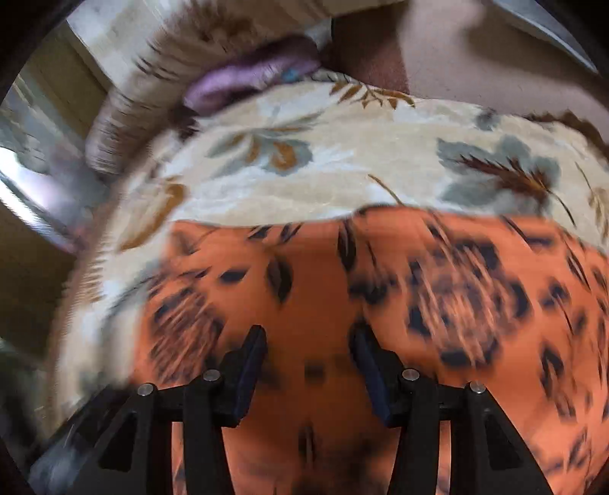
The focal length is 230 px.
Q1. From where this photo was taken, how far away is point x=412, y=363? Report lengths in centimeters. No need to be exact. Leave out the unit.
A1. 10

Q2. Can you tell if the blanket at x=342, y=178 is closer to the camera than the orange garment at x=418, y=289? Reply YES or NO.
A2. NO.

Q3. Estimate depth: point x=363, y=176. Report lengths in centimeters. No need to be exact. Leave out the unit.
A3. 18

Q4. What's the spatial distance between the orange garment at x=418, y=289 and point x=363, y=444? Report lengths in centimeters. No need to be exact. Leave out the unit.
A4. 9

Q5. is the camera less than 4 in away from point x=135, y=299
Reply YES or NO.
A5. NO.

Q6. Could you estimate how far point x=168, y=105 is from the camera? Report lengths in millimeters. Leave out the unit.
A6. 259

